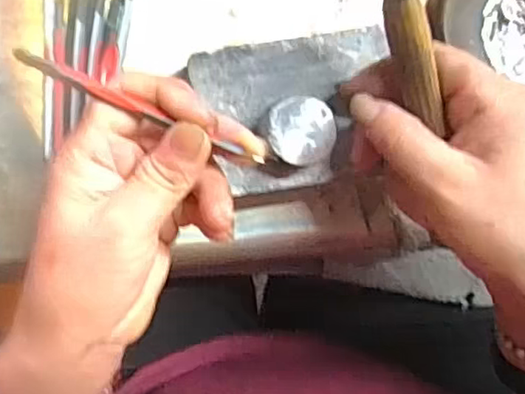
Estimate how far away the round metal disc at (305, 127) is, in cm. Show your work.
Edge pixels: (263, 131), (337, 131)
True size ≈ 3.7 cm
Apparent size = 337 - 263 = 74 px
Focal length ≈ 590 px
Depth = focal length * true size / apparent size = 590 * 3.7 / 74 = 29.5 cm
